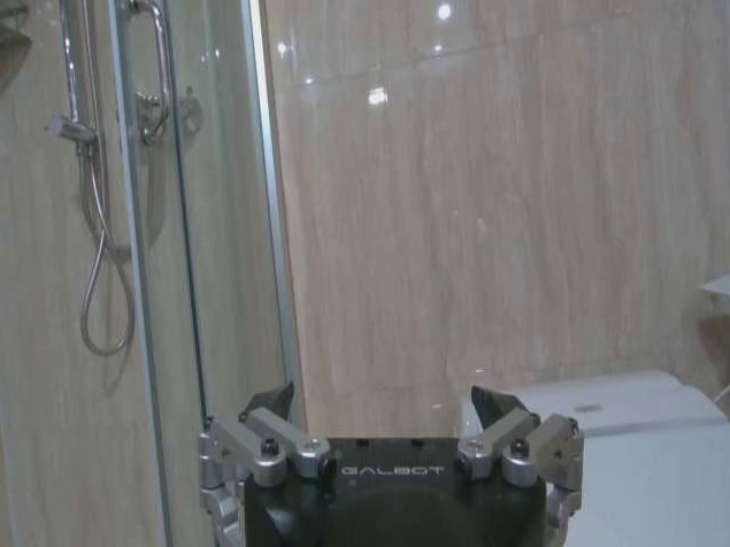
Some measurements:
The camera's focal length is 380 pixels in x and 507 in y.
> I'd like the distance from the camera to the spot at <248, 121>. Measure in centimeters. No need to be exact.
81 centimeters
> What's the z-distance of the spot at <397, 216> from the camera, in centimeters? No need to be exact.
88 centimeters
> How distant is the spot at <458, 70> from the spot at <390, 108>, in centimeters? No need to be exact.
17 centimeters
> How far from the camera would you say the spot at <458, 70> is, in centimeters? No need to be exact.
88 centimeters
